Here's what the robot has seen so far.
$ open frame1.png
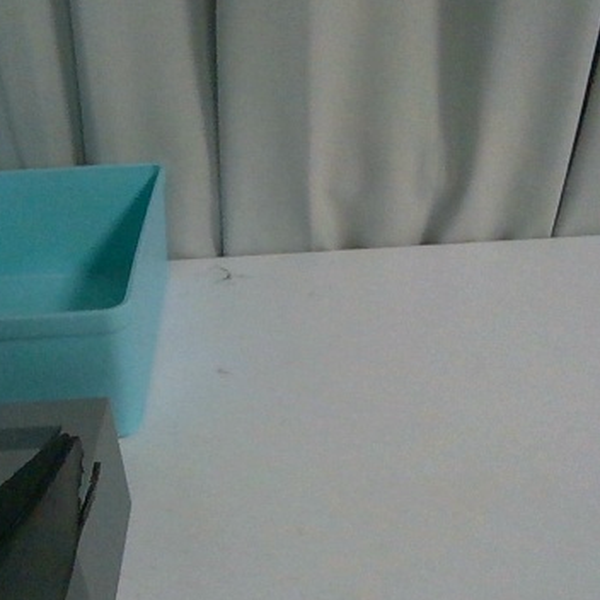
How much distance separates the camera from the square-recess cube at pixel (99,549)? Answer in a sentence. It's 0.320 m away.
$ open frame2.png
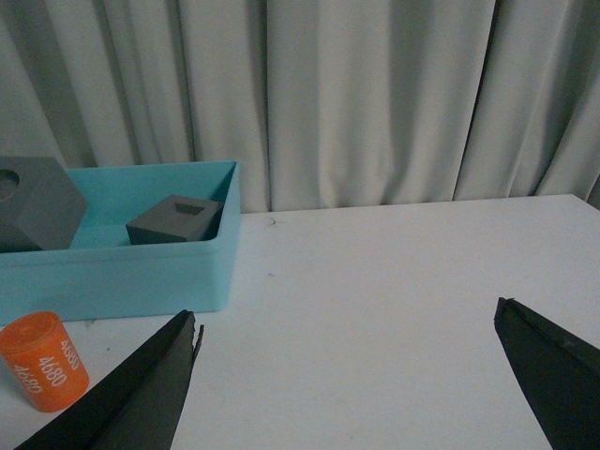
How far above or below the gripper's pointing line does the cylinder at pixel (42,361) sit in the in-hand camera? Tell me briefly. 0.179 m down in the tool frame.
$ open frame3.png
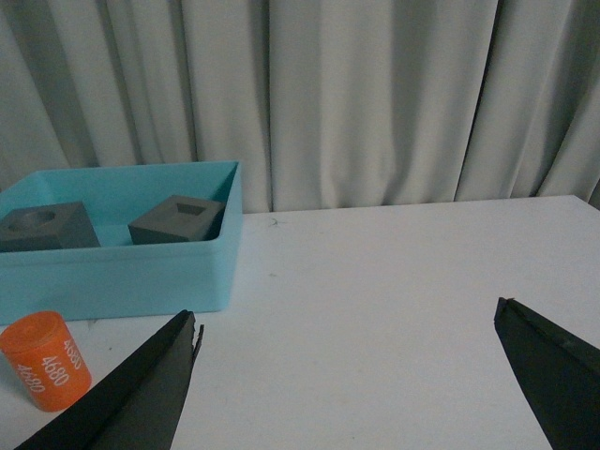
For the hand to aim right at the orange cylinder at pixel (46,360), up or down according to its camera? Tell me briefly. Down, as the camera sees it.
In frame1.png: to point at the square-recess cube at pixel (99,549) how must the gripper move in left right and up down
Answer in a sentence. I'd say 0.092 m left and 0.198 m down.
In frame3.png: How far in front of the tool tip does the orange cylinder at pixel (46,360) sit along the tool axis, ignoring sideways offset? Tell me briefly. Roughly 0.136 m.
